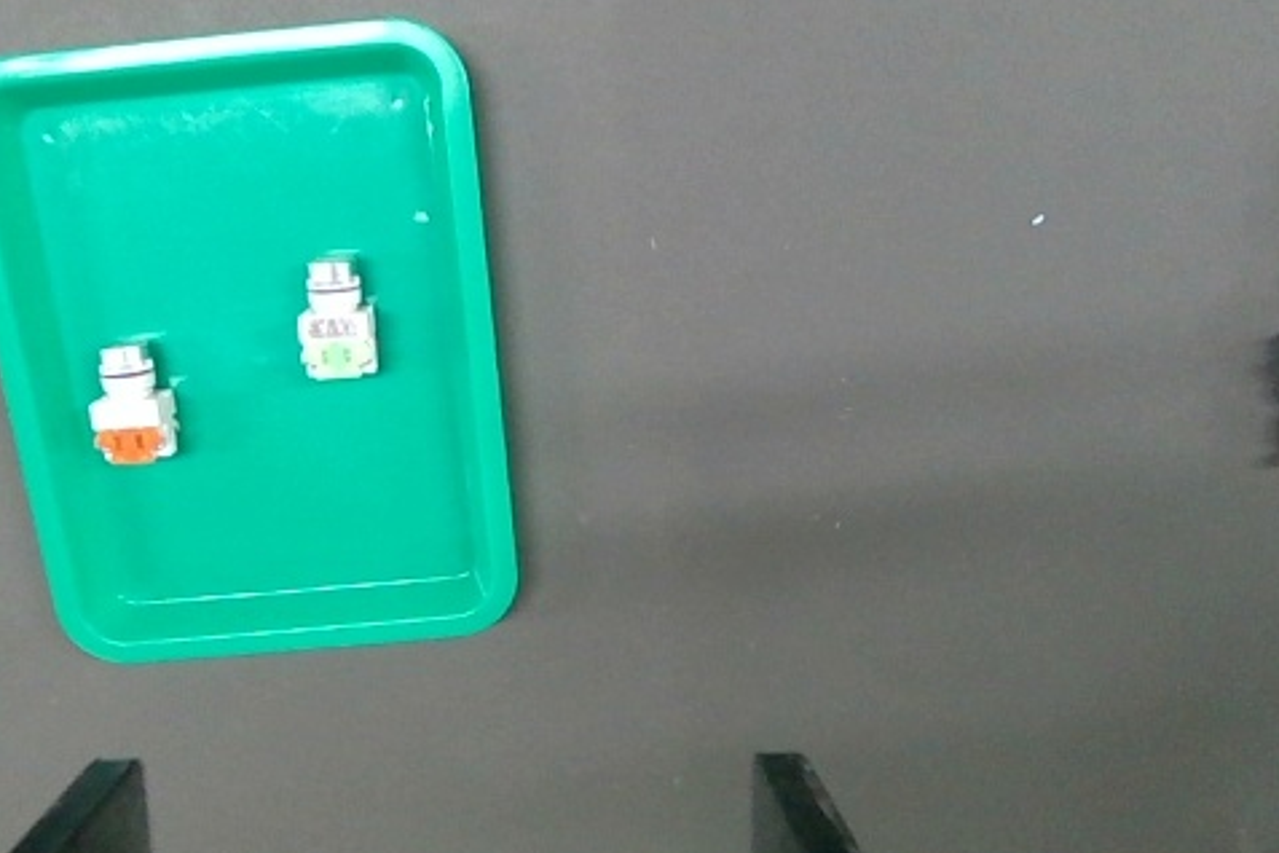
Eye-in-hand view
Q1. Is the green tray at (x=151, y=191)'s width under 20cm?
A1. no

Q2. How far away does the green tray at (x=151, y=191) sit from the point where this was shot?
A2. 0.550m

